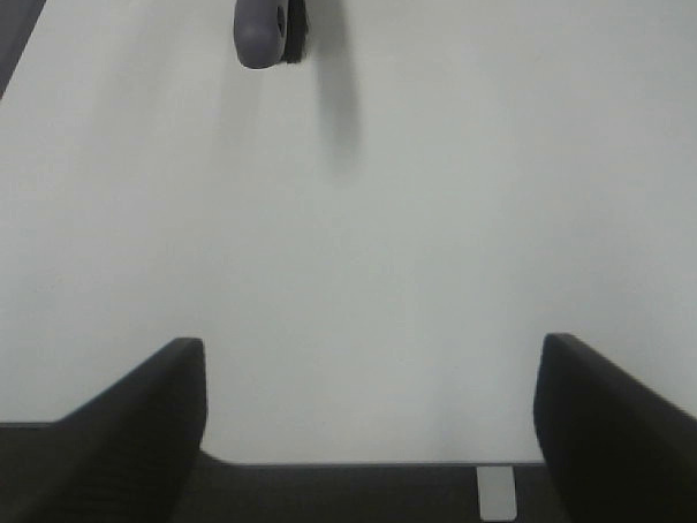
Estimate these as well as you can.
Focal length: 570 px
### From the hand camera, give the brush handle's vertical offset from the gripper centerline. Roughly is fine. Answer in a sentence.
In the wrist camera image, the vertical offset of the brush handle from the gripper's pointing line is 7 cm up.

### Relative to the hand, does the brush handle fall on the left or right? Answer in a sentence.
To line up with the brush handle, the gripper must shift left.

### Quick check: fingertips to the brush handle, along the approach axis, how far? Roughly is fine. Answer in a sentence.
The forward distance from the fingertips along the gripper's axis to the brush handle is 25 cm.

